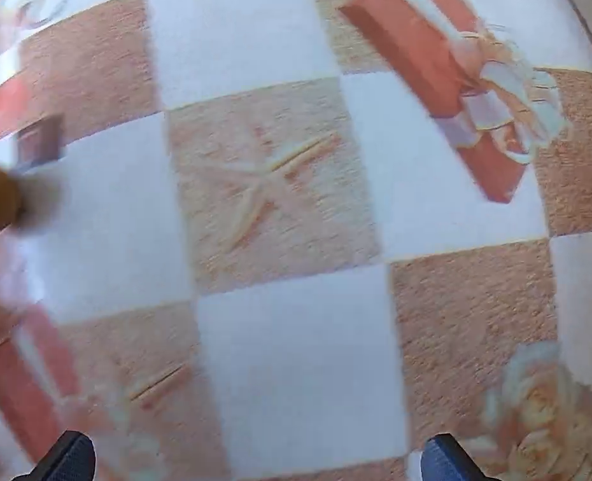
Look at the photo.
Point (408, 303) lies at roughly 14.2 cm from the camera.
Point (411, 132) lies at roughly 14.8 cm from the camera.
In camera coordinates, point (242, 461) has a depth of 13.6 cm.
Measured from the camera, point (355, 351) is 14.1 cm away.
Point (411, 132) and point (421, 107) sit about 1.3 cm from each other.
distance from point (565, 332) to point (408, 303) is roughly 7.6 cm
